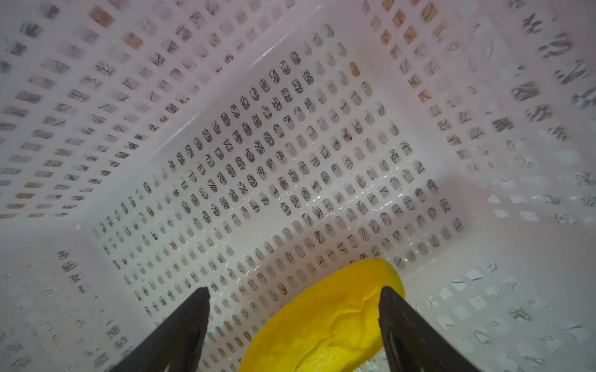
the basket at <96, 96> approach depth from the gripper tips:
64 mm
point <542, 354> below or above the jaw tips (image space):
below
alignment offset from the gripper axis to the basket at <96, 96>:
left by 109 mm and up by 74 mm
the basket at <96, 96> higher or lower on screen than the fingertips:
higher
